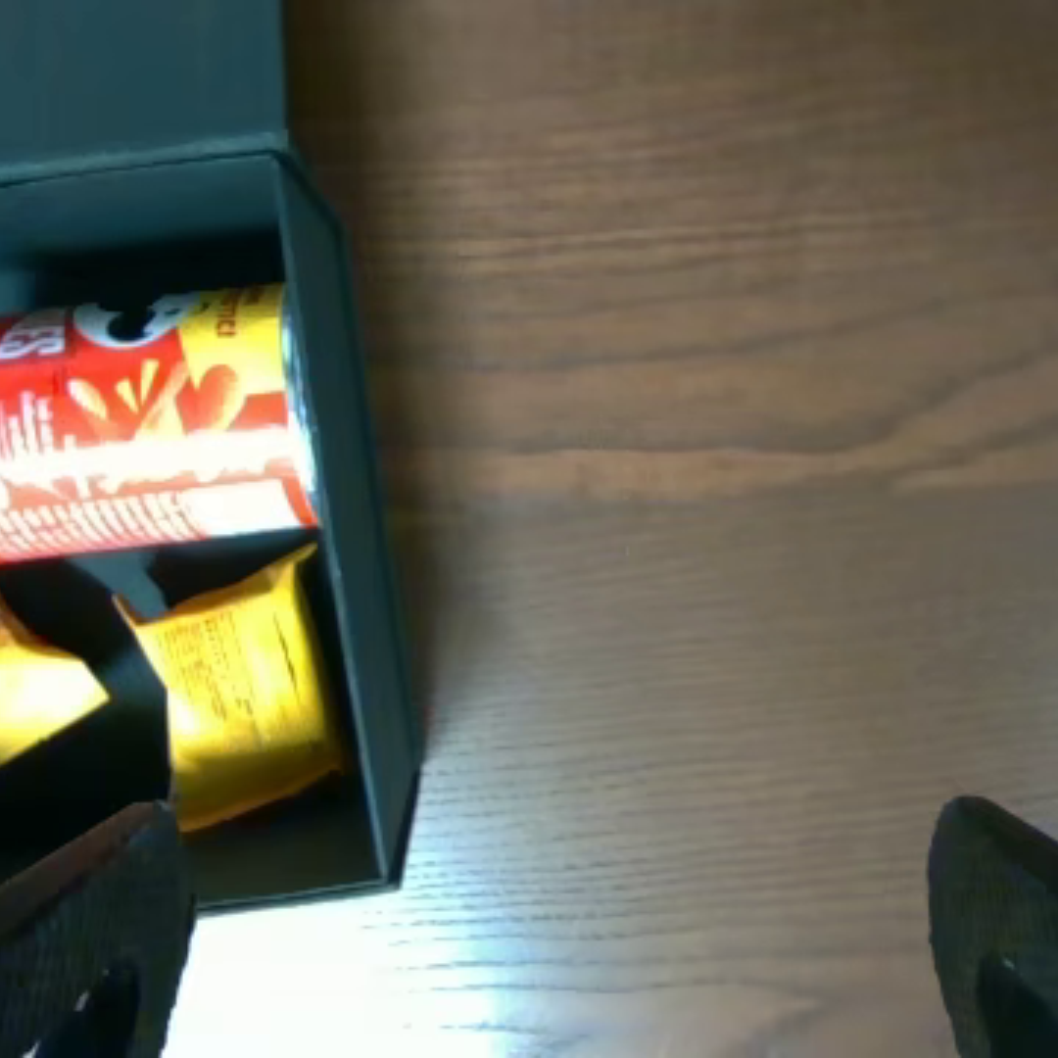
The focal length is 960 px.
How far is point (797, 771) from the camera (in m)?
0.33
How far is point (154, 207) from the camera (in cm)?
23.5
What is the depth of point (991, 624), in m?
0.33
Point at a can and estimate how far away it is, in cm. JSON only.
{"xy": [92, 424], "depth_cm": 21.3}
